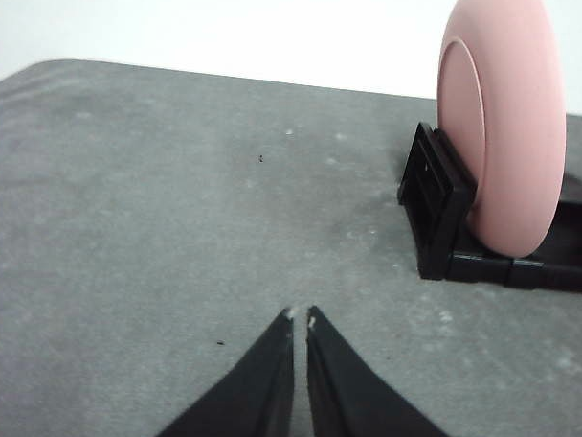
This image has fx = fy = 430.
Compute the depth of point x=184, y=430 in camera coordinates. It's 7.1 centimetres away.
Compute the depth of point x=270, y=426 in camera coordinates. It's 8.5 centimetres away.
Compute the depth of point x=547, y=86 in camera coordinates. It's 22.4 centimetres away.
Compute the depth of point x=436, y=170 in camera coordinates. It's 32.5 centimetres away.
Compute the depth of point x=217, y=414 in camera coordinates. It's 7.4 centimetres away.
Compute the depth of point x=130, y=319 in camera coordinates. It's 26.8 centimetres away.
